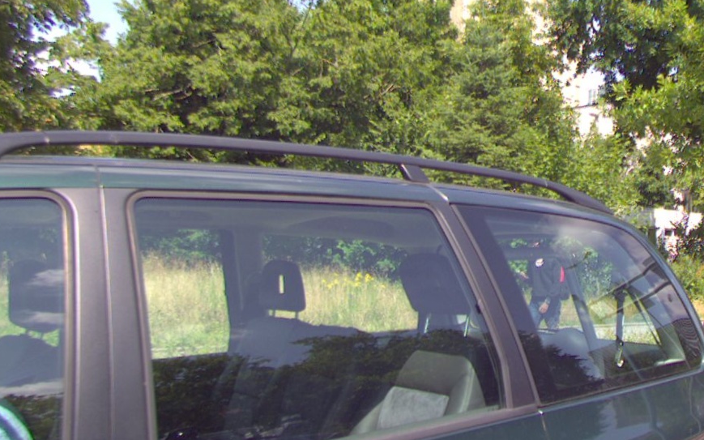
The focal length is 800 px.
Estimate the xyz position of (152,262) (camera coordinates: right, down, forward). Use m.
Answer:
(-0.42, 0.09, 1.81)

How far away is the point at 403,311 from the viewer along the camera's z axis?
2255 millimetres

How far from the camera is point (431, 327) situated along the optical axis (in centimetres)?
358

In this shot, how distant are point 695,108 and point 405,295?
7528 mm

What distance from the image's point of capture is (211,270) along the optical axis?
178cm

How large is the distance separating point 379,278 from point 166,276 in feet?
1.59

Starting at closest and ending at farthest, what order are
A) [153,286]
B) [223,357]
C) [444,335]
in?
[153,286], [223,357], [444,335]

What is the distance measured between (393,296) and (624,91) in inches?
277

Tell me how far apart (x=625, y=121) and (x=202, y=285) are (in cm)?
785

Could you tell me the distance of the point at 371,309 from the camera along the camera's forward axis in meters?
2.23

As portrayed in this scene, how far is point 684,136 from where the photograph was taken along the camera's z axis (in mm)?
8495

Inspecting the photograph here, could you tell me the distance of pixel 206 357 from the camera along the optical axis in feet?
10.3

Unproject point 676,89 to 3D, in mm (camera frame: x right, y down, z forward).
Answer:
(3520, -1376, 8446)

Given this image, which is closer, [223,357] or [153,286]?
[153,286]

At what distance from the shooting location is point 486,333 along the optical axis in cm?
365

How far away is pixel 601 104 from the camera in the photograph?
29.1 ft

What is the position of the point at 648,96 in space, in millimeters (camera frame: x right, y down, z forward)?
(3155, -1269, 8296)

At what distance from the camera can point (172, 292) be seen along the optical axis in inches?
67.7

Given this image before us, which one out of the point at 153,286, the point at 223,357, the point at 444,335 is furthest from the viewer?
the point at 444,335

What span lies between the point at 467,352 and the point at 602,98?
607 cm

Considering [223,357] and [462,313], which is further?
[462,313]

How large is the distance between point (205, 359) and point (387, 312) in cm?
120
